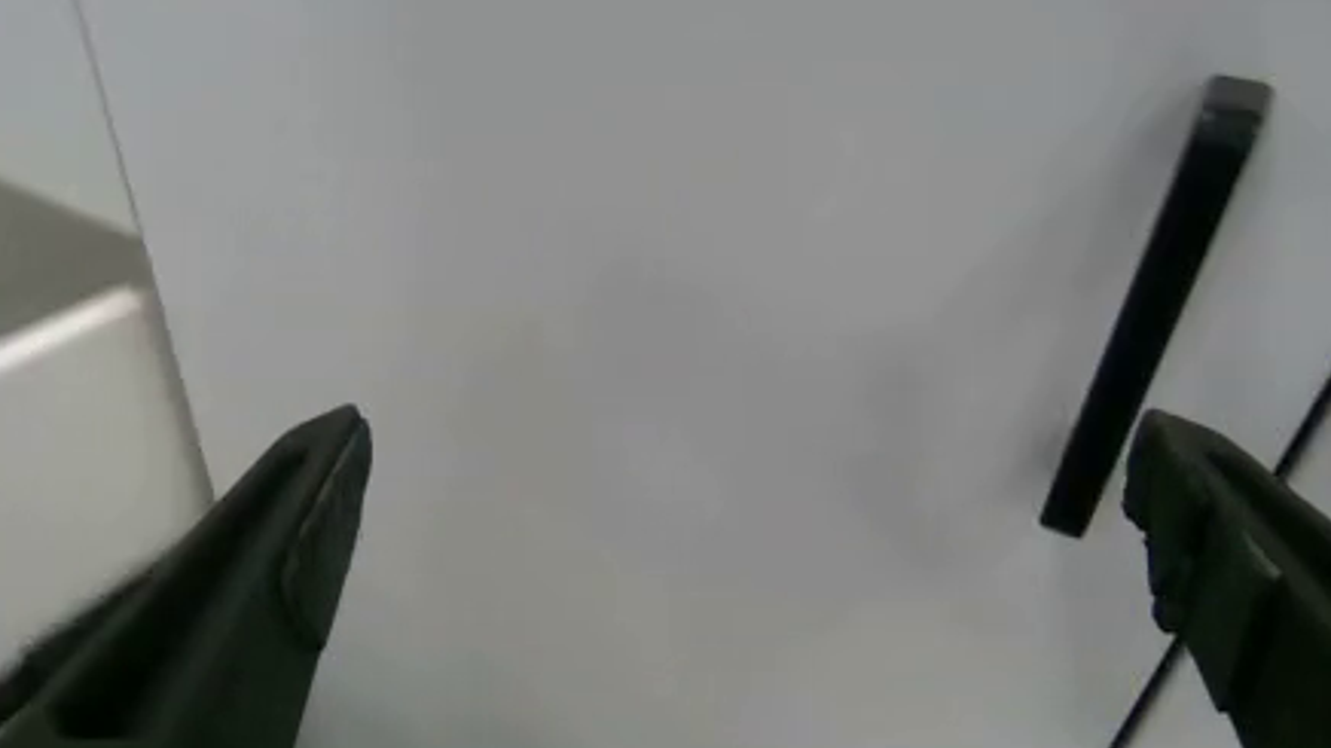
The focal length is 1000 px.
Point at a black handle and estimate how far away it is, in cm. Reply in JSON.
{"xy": [1234, 99], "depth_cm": 18.4}
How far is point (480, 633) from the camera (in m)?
0.422
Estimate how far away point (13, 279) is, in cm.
68.6
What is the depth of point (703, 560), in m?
0.332
